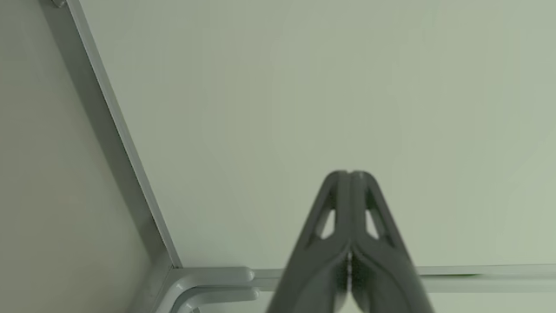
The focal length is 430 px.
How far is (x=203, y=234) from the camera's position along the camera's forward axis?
0.941m

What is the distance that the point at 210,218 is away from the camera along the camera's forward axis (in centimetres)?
91.6

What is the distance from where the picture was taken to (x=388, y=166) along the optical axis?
2.566 feet

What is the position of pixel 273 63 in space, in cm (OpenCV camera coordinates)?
(-0.5, -15.6, 73.3)

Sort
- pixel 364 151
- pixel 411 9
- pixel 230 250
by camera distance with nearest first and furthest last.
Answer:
pixel 411 9 < pixel 364 151 < pixel 230 250

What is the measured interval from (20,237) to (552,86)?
2.856ft

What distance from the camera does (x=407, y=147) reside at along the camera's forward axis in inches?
29.88

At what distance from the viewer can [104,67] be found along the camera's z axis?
78.5cm

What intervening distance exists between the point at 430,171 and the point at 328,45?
301 millimetres

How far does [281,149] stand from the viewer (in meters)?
0.809

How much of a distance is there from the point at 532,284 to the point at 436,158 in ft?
1.287

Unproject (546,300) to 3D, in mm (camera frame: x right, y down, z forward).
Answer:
(606, 324, 856)

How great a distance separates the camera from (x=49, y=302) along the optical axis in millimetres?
711

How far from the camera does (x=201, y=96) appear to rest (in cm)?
78.3

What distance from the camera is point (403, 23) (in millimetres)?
660

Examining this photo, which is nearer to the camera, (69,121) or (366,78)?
(366,78)

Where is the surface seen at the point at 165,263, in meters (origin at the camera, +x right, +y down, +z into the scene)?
(-0.279, 0.270, 1.087)

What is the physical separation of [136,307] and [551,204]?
0.898 meters

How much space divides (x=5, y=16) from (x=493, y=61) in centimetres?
75.7

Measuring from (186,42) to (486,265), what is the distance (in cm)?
75.0

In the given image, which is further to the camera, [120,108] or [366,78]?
[120,108]

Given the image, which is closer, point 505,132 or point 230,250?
point 505,132

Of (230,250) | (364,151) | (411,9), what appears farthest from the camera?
(230,250)
